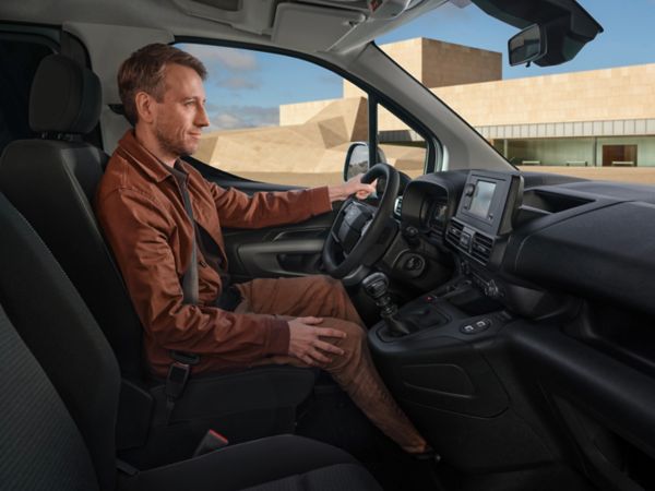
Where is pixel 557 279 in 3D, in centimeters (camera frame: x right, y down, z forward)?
(49, 7, 120)

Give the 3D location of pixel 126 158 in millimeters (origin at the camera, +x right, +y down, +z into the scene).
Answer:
(-567, -244, 1590)

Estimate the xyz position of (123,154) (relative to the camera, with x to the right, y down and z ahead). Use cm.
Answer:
(-58, -26, 160)

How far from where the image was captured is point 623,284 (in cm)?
102

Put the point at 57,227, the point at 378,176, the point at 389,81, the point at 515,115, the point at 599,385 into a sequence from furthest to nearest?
the point at 515,115 > the point at 389,81 > the point at 378,176 > the point at 57,227 > the point at 599,385

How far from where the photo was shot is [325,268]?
2.22 m

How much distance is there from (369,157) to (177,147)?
1194mm

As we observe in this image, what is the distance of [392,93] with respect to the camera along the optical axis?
8.41 feet

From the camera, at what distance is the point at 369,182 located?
2248mm

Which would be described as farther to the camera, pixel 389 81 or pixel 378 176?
pixel 389 81

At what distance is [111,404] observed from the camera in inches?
40.3

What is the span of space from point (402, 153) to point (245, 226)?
1.29m

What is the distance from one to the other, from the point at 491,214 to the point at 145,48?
116 cm

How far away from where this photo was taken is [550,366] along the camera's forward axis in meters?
1.20

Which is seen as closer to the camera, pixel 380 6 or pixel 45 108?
pixel 45 108

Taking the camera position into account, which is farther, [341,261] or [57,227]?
[341,261]

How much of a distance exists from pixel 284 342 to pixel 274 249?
112 centimetres

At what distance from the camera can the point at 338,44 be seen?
2.69m

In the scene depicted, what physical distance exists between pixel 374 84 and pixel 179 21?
1034mm

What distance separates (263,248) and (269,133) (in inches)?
486

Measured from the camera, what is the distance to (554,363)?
1.19 metres

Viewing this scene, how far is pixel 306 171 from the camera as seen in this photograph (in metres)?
12.8

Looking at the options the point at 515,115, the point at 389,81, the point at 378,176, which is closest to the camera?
the point at 378,176
